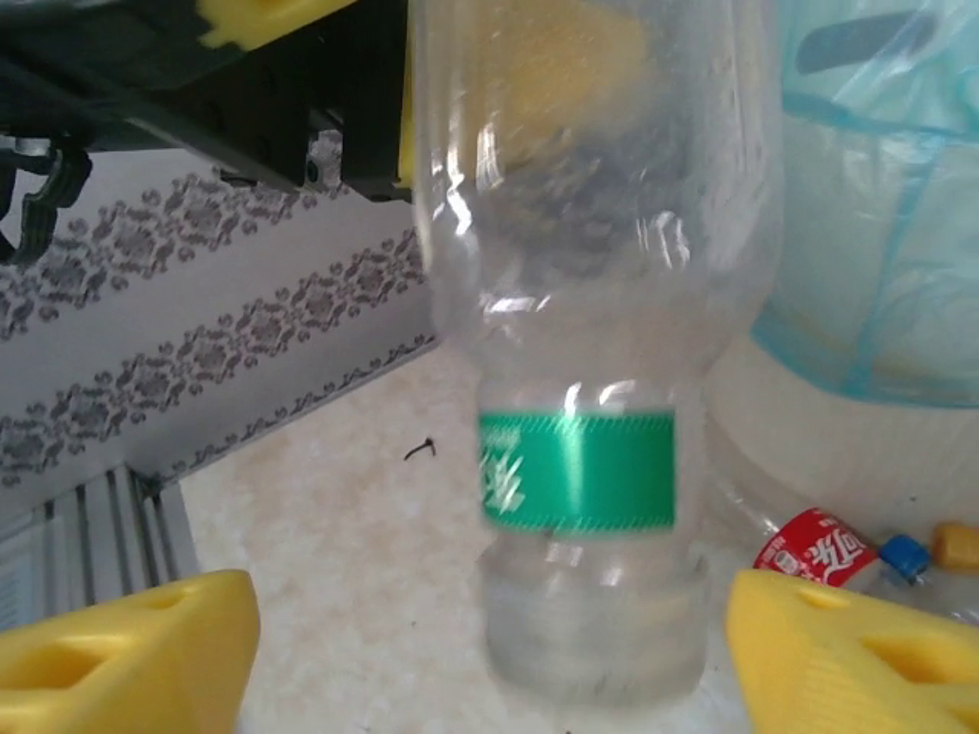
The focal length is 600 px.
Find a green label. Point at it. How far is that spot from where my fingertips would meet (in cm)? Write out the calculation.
Where the fingertips would meet: at (493, 600), depth ≈ 9.3 cm
Green label: at (572, 474), depth ≈ 9.3 cm
Ahead = object depth - fingertip depth = 9.3 - 9.3 = 0.0 cm
Right of the fingertips ≈ 1.2 cm
Down from the fingertips ≈ -2.0 cm
Straight-line distance = √(ahead² + right² + down²) = √(0.0² + 1.2² + (-2.0)²) = 2.3 cm
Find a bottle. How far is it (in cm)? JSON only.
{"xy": [586, 324], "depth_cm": 9.4}
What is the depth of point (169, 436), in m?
0.618
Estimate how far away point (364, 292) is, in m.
0.653
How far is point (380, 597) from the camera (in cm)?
45.6
